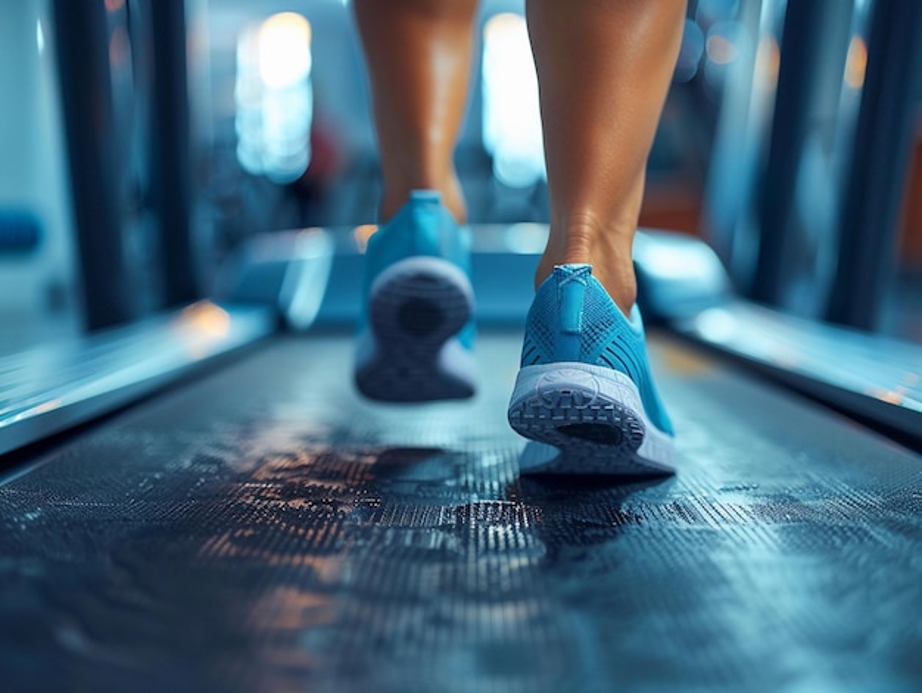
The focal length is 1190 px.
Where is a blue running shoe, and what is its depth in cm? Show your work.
Pixel: (588, 383)
Edges: (554, 268), (617, 474)
Size in pixels = √((617 − 554)² + (474 − 268)²) = 215 px
True size ≈ 14.5 cm
Depth = focal length × true size / size in pixels = 1190 × 14.5 / 215 = 80.3 cm
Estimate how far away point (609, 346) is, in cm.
80.5
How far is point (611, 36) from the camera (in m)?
0.788
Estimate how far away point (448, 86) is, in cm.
101.6
